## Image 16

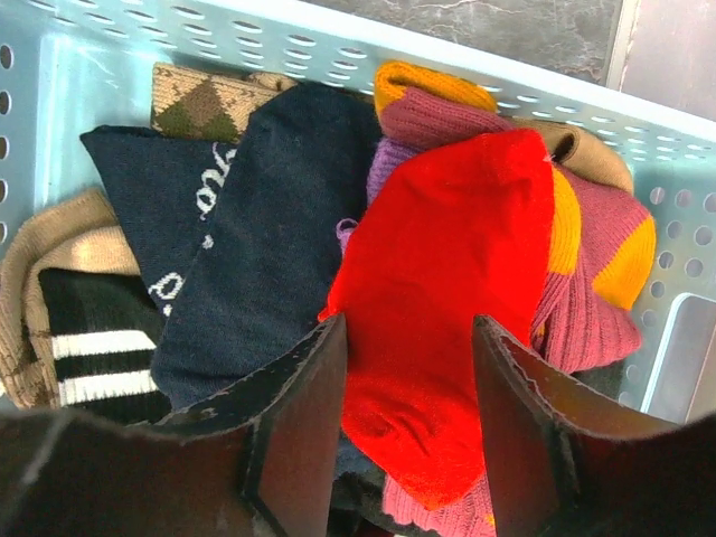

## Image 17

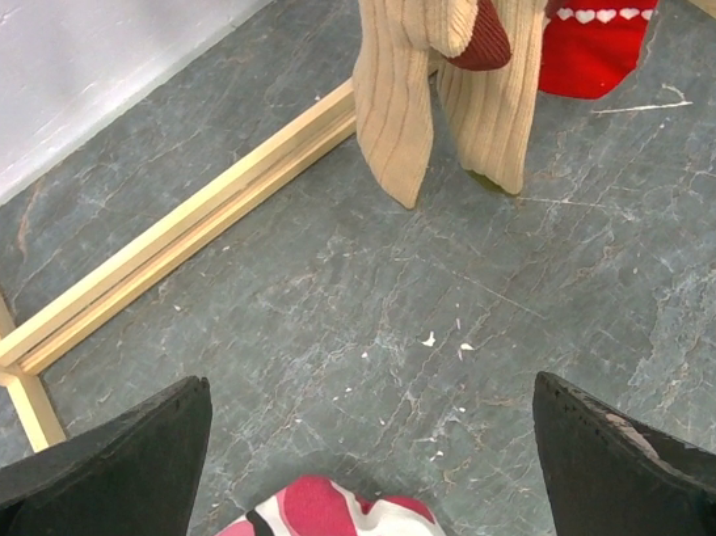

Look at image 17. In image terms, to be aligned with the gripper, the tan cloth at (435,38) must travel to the left.
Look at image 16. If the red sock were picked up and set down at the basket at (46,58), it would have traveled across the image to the left.
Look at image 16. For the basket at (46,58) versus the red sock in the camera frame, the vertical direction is up.
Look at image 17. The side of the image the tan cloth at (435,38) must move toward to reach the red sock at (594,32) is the right.
